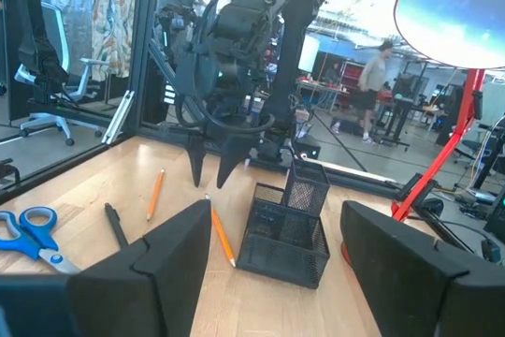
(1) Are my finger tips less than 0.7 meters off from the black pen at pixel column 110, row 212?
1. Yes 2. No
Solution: 1.
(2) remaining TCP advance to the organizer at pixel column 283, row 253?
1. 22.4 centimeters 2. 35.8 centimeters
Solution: 1.
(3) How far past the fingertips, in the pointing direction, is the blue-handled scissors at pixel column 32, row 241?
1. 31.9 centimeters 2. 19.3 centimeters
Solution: 2.
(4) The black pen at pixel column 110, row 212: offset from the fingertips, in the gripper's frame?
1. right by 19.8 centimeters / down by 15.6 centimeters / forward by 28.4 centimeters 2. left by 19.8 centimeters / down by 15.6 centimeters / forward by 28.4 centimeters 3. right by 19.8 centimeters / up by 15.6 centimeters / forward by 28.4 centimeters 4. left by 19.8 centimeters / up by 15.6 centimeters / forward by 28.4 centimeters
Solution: 2.
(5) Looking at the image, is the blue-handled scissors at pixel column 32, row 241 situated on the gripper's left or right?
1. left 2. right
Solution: 1.
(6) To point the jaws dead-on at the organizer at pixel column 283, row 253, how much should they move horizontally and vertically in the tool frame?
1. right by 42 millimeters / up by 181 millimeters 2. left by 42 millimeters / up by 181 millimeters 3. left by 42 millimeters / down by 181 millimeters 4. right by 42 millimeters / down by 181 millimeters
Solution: 4.
